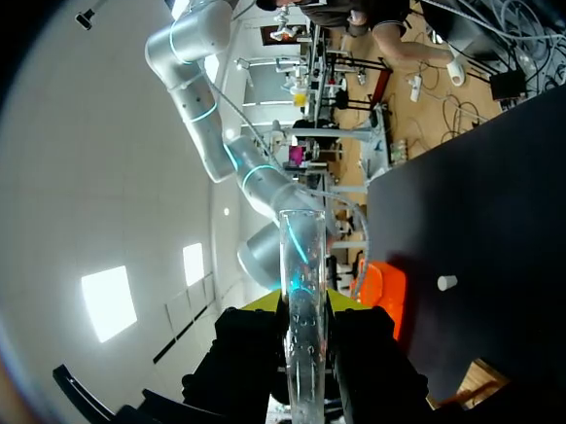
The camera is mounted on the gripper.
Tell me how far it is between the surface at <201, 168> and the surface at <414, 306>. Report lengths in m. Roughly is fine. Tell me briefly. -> The Euclidean distance from the surface at <201, 168> to the surface at <414, 306> measures 3.7 m.
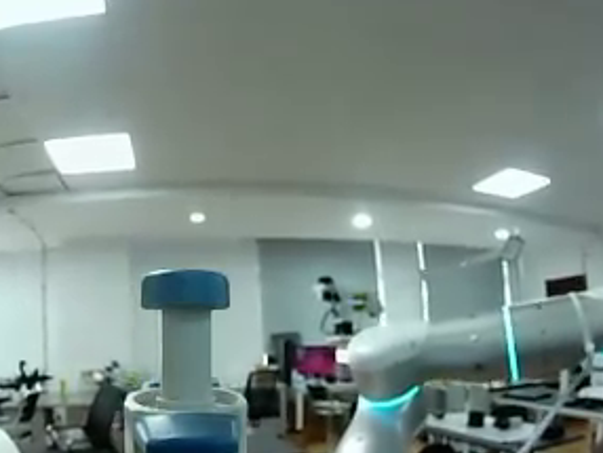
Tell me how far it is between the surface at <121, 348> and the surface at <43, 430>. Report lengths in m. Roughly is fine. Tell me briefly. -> The Euclidean distance from the surface at <121, 348> to the surface at <43, 430> measures 2.2 m.
